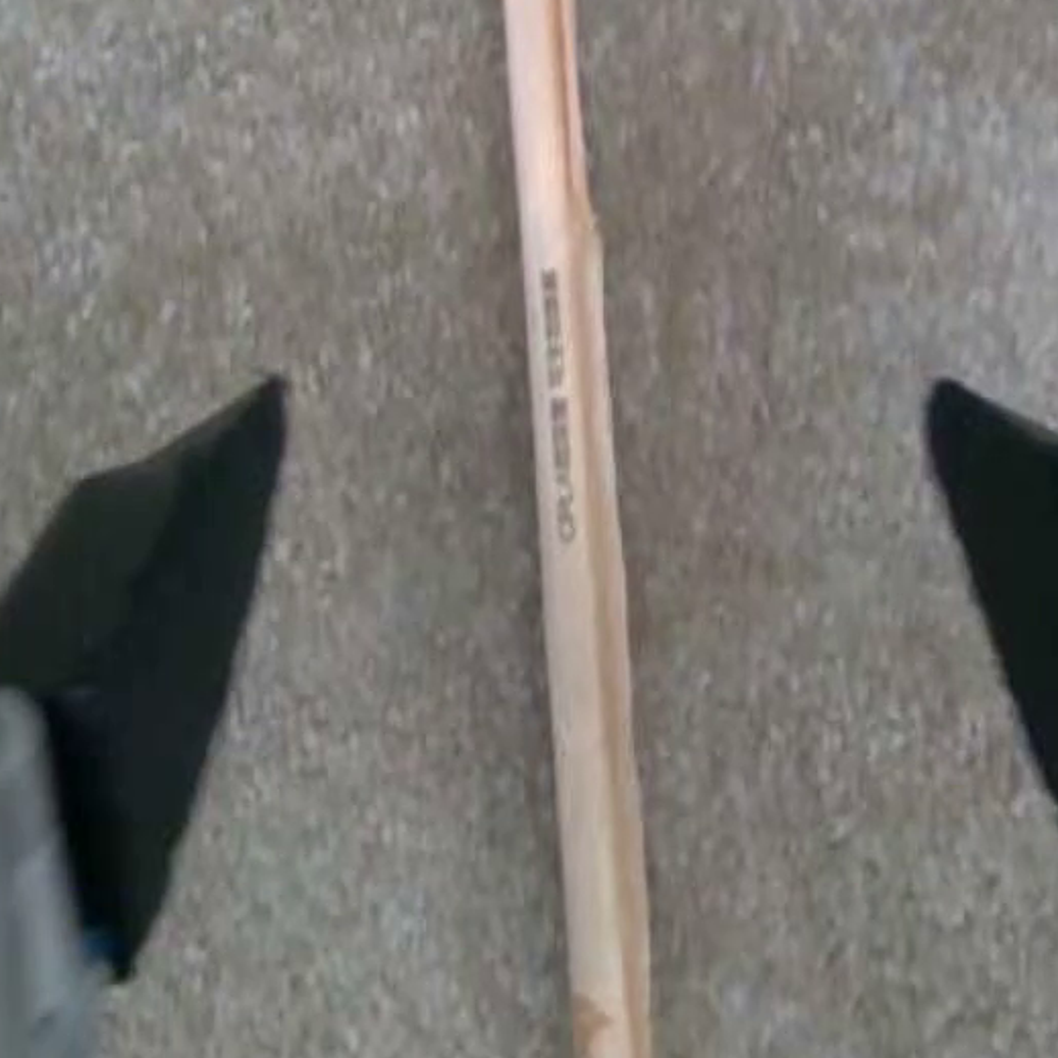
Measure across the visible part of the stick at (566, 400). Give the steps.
Real span ~ 1.4 cm
Edges: (531, 403), (610, 397)
Span in the image = sqrt((610 - 531)**2 + (403 - 397)**2) = 79 px
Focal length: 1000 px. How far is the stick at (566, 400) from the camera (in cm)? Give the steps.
Depth = focal length * real span / span in the image = 1000 * 1.4 / 79 = 17.7 cm
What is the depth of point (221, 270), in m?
0.19
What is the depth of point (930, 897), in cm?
18.7
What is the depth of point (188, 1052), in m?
0.18
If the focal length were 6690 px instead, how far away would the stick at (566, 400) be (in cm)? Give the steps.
Depth = focal length * real span / span in the image = 6690 * 1.4 / 79 = 118.6 cm
